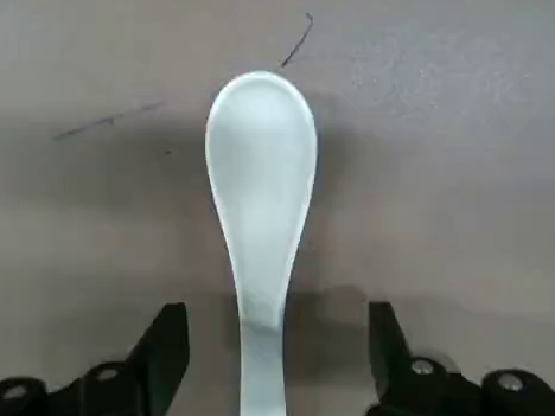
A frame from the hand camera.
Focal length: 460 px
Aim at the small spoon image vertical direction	Up
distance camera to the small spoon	6in
